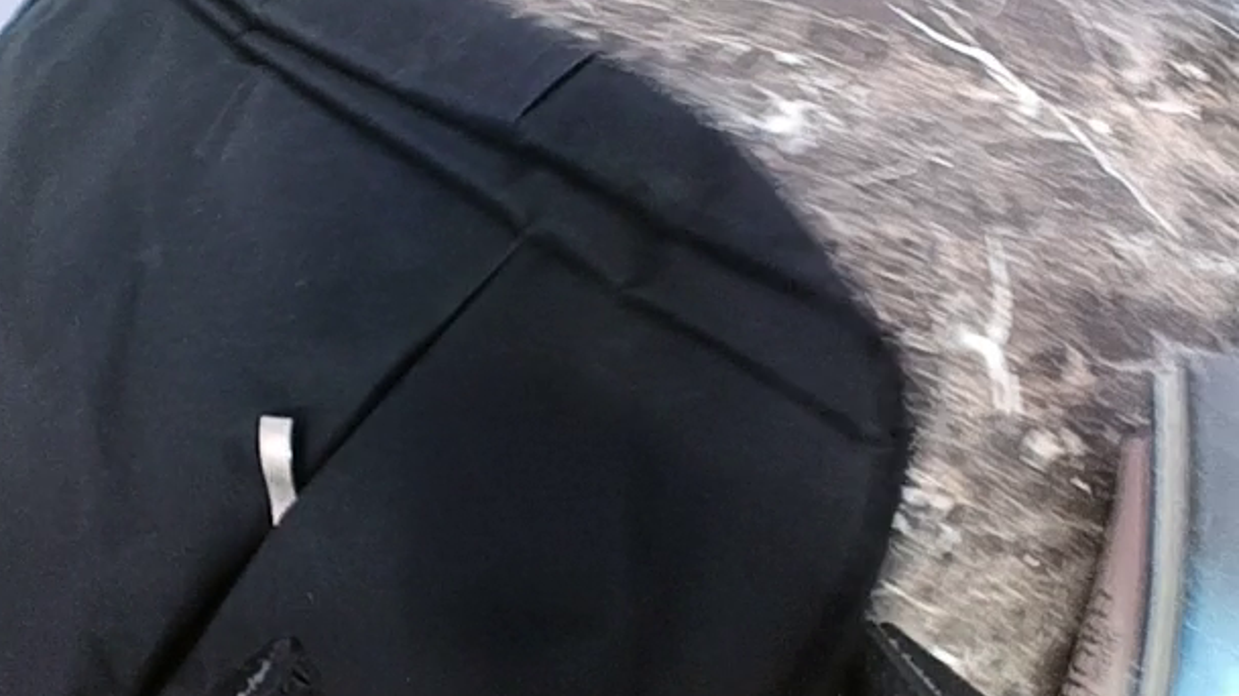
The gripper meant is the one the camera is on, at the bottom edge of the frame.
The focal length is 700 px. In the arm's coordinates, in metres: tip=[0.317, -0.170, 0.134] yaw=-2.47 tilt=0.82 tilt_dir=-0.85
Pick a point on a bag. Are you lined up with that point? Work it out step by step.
Bag: at (446, 383)
Going straight down, the gripper lands at: (603, 632)
Error right in the image ≈ -0.048 m
Error up in the image ≈ 0.076 m
Image right, in the arm's axes = (cos(yaw), sin(yaw)) = (cos(-2.47), sin(-2.47)) = (-0.783, -0.622)
Image up, in the arm's axes = (-sin(yaw), cos(yaw)) = (0.622, -0.783)
Move = error right * image right + error up * image up = -0.048 * (-0.783, -0.622) + 0.076 * (0.622, -0.783) = (0.085, -0.030) m
Target = tip + move = (0.317, -0.170) + (0.085, -0.030) = (0.402, -0.200) m
Length of the move = sqrt(0.085^2 + (-0.030)^2) = 0.090 m
Lined up (within 0.02 m)? 0.090 >= 0.02, so no
